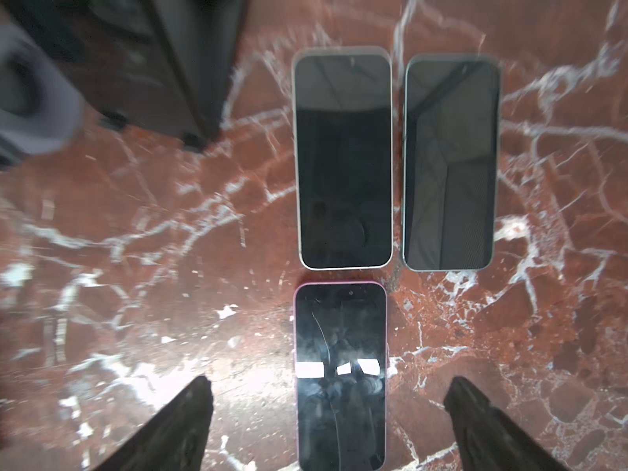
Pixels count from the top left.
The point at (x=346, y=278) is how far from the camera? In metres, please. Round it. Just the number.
0.21
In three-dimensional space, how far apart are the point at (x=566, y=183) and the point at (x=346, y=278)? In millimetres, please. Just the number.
190
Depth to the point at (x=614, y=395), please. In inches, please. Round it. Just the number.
8
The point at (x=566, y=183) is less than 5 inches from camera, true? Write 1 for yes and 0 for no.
0
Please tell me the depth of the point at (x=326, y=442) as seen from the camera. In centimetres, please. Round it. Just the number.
21
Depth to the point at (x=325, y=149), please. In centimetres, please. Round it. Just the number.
20
